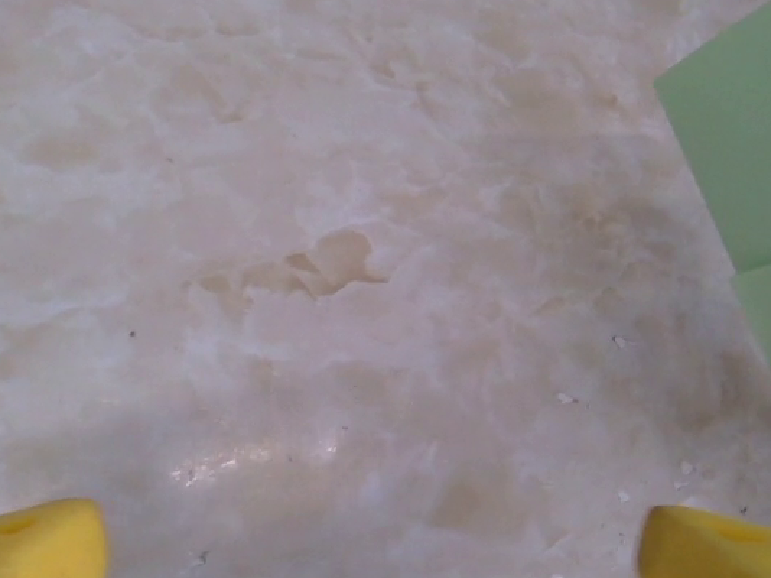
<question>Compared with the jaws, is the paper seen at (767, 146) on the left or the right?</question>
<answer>right</answer>
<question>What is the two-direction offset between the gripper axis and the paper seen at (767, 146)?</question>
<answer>161 mm to the right / 37 mm up</answer>
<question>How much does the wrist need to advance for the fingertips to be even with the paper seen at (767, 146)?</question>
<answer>roughly 169 mm</answer>
